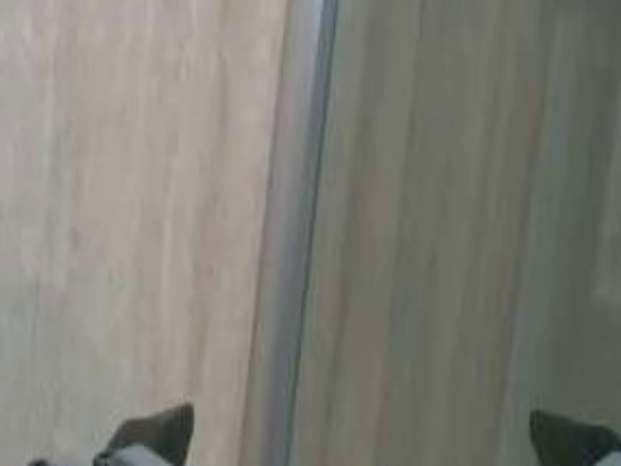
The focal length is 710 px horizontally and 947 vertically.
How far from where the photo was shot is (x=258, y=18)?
2.180 ft

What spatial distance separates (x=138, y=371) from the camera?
612 mm

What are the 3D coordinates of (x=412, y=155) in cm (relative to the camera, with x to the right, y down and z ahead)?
(9.8, -5.5, 66.7)

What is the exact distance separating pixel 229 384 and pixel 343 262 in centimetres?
14.4

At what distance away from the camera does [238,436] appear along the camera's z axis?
72.7 cm

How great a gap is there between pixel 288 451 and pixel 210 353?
0.383ft

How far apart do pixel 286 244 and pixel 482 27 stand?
9.50 inches

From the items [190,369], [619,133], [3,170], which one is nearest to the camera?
[3,170]

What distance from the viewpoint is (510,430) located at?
0.621 meters

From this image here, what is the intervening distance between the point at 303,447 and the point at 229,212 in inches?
7.81

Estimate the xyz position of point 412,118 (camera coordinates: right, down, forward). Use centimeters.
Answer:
(9.8, -8.1, 66.7)

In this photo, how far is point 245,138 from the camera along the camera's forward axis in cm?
67.2

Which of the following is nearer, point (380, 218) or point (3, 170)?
point (3, 170)

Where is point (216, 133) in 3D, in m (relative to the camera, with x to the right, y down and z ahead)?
(-0.084, -0.068, 0.643)

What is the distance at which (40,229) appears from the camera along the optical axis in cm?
51.8

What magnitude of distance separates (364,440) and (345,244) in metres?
0.145

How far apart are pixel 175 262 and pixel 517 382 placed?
0.310 m

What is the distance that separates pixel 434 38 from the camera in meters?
0.655

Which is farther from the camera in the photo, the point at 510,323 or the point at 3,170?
the point at 510,323

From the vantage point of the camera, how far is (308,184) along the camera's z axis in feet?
2.284

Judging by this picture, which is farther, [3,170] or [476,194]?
[476,194]

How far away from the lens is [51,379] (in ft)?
1.791

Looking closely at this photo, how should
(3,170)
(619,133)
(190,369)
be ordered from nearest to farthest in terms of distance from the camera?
(3,170) → (619,133) → (190,369)
